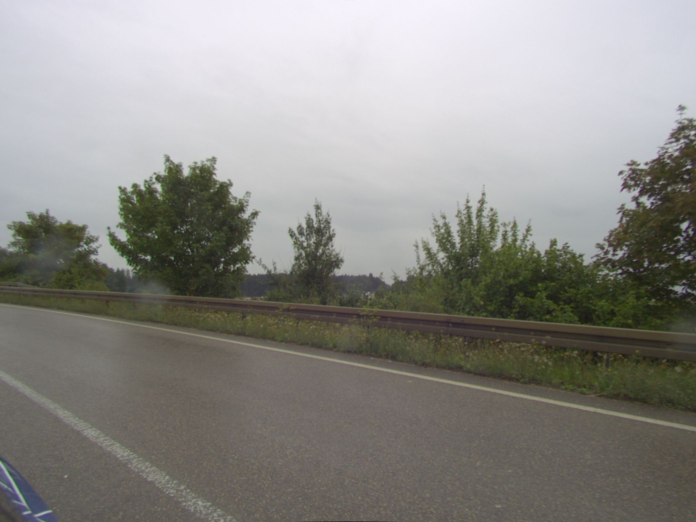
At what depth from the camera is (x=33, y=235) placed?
1066 inches

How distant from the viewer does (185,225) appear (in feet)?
61.1

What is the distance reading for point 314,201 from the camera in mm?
16659

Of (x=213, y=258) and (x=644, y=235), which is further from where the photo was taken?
(x=213, y=258)

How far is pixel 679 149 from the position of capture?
745cm

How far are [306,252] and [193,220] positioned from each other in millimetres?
5492

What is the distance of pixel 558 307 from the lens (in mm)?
7467

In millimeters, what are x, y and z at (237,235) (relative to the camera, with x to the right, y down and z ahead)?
(-5208, -1163, 20440)

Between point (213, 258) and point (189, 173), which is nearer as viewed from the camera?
point (213, 258)

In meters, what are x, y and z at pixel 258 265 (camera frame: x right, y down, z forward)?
(-3.83, 0.16, 18.54)

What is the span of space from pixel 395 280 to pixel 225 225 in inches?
295

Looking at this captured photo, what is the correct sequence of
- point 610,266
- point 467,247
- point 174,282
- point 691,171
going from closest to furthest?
point 691,171 < point 610,266 < point 467,247 < point 174,282

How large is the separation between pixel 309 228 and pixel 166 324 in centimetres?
664

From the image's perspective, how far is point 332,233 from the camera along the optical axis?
654 inches

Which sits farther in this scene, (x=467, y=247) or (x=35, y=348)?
(x=467, y=247)

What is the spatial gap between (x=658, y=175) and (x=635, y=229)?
1121 mm

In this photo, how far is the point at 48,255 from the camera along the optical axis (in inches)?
1050

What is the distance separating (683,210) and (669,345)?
409 centimetres

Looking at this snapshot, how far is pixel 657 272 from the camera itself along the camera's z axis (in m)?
8.11

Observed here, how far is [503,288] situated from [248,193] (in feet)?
40.1

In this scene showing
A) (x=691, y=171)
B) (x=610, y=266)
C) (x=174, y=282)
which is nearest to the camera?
(x=691, y=171)

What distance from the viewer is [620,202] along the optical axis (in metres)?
9.43

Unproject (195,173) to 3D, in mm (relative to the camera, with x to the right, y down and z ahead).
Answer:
(-6340, -3535, 18154)
